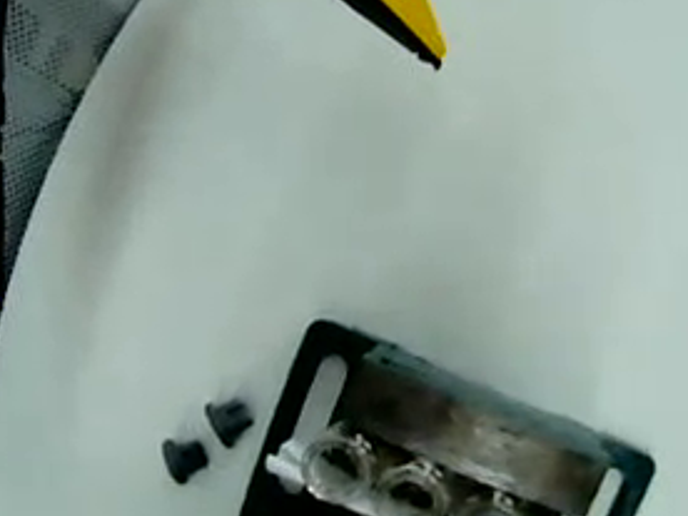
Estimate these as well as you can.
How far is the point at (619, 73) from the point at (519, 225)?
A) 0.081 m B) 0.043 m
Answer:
A) 0.081 m
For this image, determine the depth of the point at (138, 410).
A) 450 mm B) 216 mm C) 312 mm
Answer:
B) 216 mm
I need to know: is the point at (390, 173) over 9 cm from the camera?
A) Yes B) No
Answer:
A) Yes
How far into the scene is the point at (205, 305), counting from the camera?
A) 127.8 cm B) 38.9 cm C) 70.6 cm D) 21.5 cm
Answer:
D) 21.5 cm
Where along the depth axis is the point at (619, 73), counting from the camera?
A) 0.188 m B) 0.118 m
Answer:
A) 0.188 m
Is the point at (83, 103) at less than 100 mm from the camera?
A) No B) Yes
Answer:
A) No
